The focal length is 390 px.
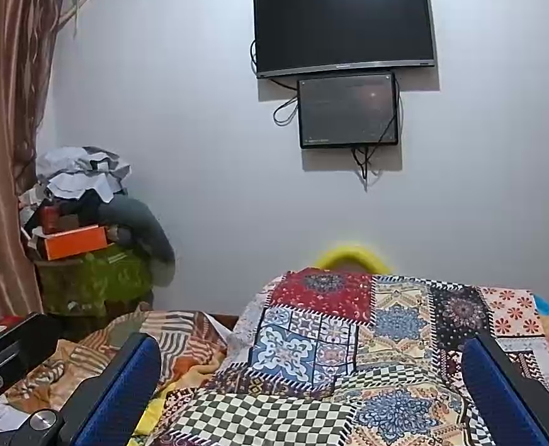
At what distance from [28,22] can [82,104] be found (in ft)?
2.058

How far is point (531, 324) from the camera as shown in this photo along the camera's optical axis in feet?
2.402

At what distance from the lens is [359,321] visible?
84.1cm

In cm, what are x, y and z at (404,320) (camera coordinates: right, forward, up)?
(29.3, 83.1, -22.2)

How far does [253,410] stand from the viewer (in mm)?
513

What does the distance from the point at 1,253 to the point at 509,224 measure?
230.1cm

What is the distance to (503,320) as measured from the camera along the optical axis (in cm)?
75.8

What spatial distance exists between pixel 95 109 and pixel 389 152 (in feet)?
5.090

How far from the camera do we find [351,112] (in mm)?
1459

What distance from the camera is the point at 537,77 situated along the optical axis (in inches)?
49.16

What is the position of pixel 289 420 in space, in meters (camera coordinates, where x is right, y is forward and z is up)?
(0.017, 0.479, -0.267)

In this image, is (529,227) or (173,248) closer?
(529,227)

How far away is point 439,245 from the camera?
5.007 ft

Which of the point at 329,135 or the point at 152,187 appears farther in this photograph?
the point at 152,187

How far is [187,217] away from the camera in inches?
73.00

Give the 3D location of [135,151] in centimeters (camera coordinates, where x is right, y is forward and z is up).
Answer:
(-71.5, 188.0, 36.3)

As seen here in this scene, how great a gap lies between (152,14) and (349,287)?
66.25 inches

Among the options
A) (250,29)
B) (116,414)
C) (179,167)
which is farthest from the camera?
(179,167)

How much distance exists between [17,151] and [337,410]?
210.2cm

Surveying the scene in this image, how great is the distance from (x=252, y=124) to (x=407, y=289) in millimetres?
1059

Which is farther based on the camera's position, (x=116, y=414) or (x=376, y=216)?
(x=376, y=216)

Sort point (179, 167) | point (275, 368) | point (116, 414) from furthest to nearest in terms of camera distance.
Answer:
point (179, 167) → point (275, 368) → point (116, 414)

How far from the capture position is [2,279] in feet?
4.989
